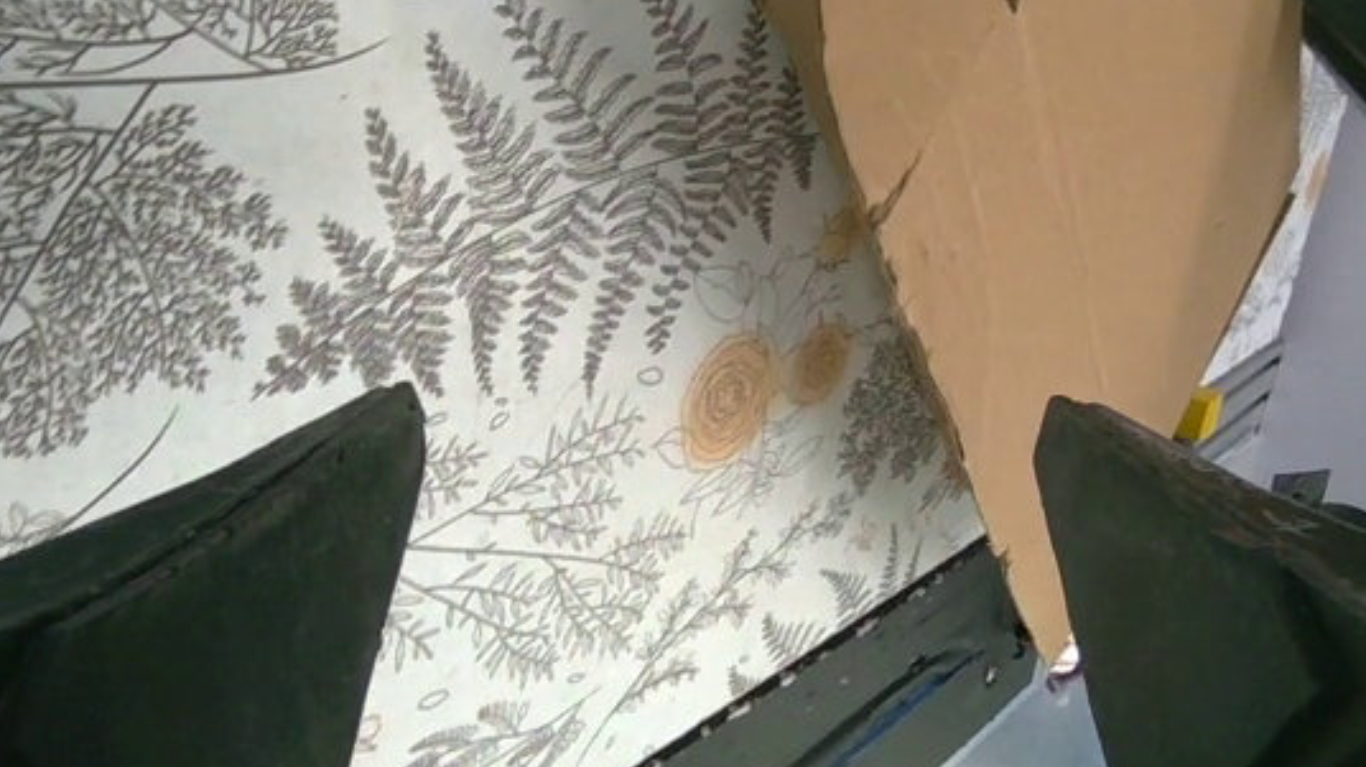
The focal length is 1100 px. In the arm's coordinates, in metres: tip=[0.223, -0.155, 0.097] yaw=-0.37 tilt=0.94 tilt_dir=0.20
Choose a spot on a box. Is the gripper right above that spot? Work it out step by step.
Box: at (1030, 8)
Where the gripper would land: (372, 256)
Error right in the image ≈ 0.116 m
Error up in the image ≈ 0.039 m
Image right, in the arm's axes = (cos(yaw), sin(yaw)) = (cos(-0.37), sin(-0.37)) = (0.932, -0.362)
Image up, in the arm's axes = (-sin(yaw), cos(yaw)) = (0.362, 0.932)
Move = error right × image right + error up × image up = 0.116 × (0.932, -0.362) + 0.039 × (0.362, 0.932) = (0.122, -0.006) m
Target = tip + move = (0.223, -0.155) + (0.122, -0.006) = (0.345, -0.161) m
Length of the move = √(0.122² + (-0.006)²) = 0.122 m
Lined up (within 0.02 m)? 0.122 ≥ 0.02, so no
